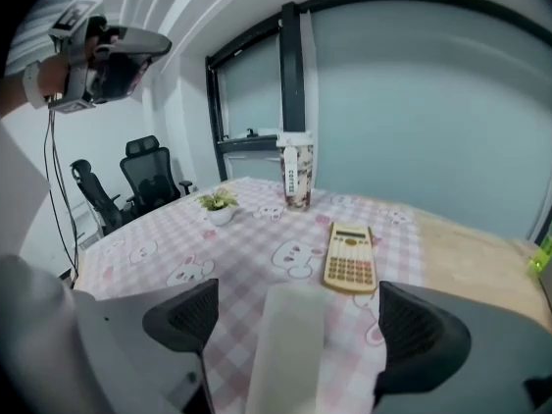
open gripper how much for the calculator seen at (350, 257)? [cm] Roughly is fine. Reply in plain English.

The real width of the calculator seen at (350, 257) is roughly 7 cm.

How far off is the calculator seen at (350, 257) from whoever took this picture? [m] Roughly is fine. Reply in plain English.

The camera is separated from the calculator seen at (350, 257) by 0.21 m.

